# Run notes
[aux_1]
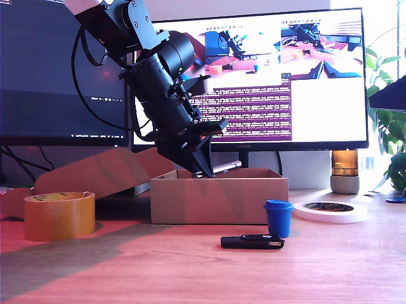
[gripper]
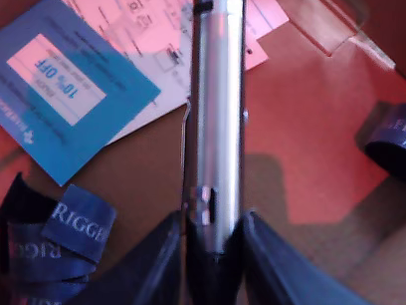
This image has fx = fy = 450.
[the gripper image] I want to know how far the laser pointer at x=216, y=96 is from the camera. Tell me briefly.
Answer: Around 127 millimetres.
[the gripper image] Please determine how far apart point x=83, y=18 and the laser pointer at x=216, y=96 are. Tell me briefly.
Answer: 123 millimetres
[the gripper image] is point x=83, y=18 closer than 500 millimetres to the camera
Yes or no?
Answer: yes
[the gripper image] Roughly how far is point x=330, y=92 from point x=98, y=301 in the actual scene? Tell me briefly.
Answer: 162 millimetres or so.
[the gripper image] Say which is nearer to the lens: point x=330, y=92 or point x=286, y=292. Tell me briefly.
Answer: Point x=286, y=292 is nearer.
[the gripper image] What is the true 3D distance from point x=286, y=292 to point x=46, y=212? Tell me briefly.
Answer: Straight line: 128 millimetres.
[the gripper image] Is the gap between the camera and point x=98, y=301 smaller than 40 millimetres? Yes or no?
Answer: no
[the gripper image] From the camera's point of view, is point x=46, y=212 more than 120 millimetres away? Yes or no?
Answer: yes
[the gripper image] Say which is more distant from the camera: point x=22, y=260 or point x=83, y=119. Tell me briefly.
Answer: That would be point x=83, y=119.
